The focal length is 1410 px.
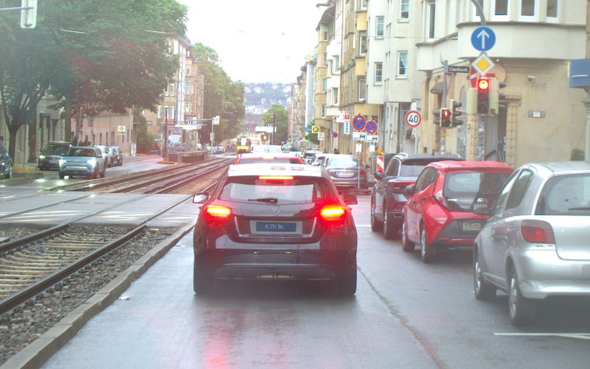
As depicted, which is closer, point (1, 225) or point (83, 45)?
point (1, 225)

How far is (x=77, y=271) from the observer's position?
17.3 meters

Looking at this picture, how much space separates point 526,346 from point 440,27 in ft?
157

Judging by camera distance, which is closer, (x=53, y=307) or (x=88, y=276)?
(x=53, y=307)

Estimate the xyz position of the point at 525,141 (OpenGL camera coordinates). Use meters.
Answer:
(7.39, 1.36, -45.11)

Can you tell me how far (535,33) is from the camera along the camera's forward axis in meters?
44.4

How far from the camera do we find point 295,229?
14.6m

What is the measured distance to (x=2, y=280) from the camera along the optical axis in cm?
1704

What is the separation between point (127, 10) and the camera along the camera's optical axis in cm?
7029

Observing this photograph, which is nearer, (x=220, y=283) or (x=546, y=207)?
(x=546, y=207)

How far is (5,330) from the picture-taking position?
12072mm

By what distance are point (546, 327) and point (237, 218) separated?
3.62m

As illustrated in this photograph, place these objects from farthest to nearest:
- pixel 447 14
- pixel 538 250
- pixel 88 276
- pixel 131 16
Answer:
pixel 131 16 > pixel 447 14 > pixel 88 276 > pixel 538 250

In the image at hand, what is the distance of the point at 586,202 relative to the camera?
497 inches

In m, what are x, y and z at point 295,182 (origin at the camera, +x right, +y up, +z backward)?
(0.00, 0.02, -14.65)

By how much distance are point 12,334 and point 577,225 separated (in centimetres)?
495

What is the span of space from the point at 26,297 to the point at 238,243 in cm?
223

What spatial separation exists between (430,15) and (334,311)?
54.2 m

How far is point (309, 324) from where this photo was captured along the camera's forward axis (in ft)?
40.5

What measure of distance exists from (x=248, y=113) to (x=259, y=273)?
5.42ft

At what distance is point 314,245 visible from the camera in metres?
14.5

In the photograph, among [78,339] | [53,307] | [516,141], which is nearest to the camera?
[78,339]

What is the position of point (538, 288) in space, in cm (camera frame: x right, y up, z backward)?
(214, -90, -1234)
